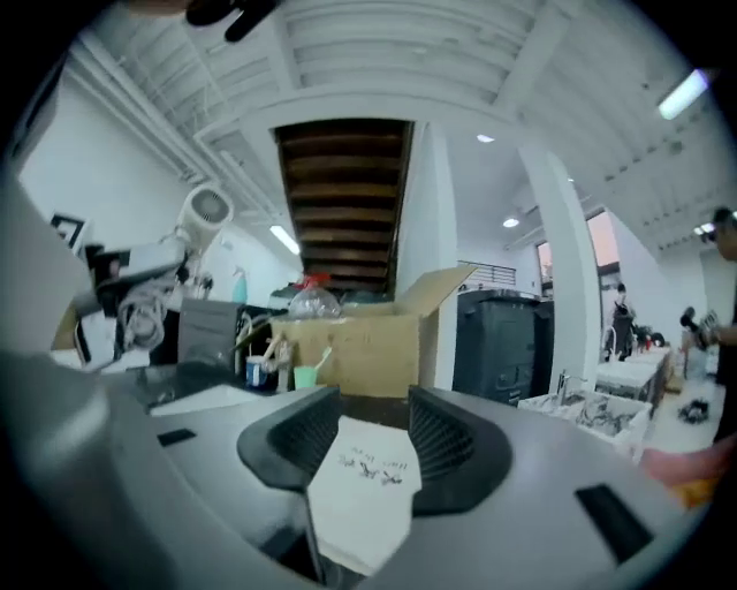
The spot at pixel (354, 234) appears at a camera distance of 6.7 ft.
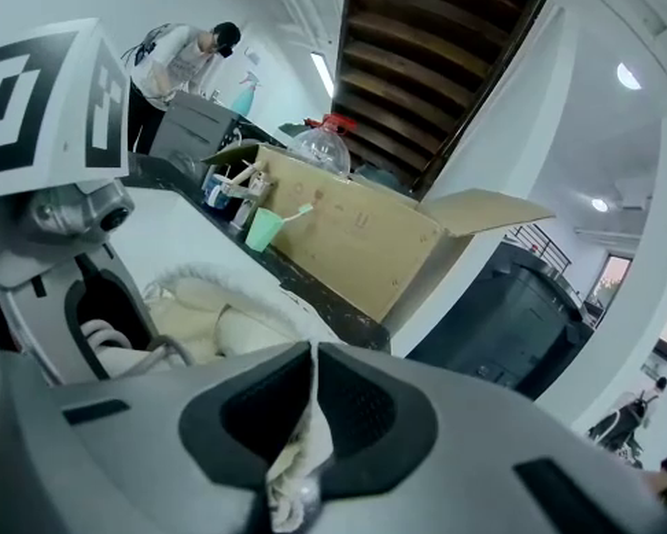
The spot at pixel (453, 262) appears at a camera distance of 2.2 ft.
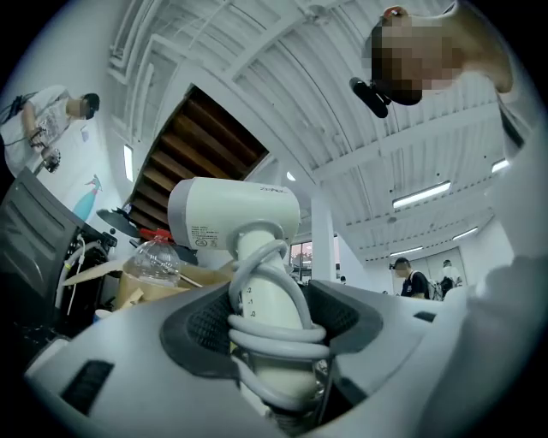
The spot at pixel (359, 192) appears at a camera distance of 7.0 ft.
